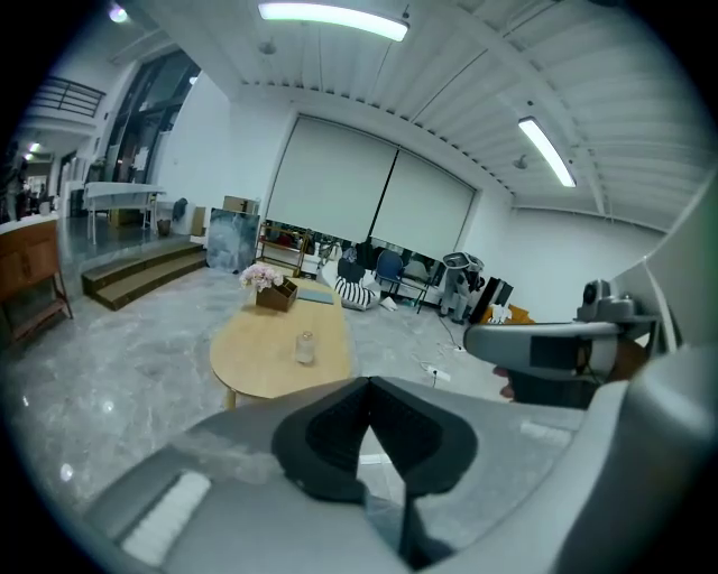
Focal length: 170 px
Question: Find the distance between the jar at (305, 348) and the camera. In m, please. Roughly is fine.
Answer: 0.5 meters

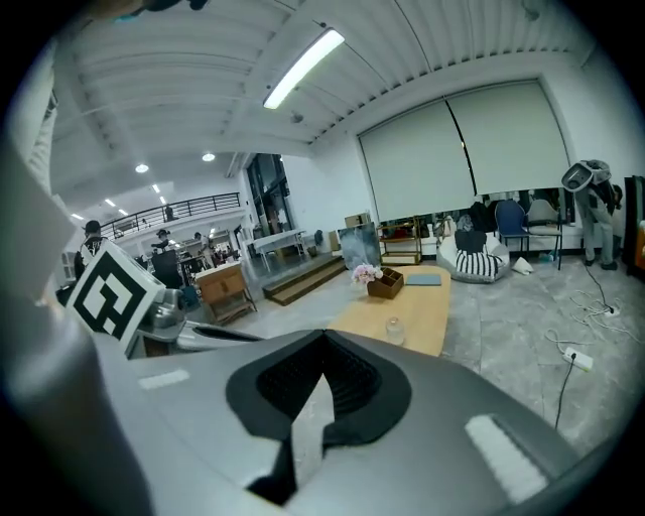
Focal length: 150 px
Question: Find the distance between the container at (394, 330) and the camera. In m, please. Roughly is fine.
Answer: 0.5 meters

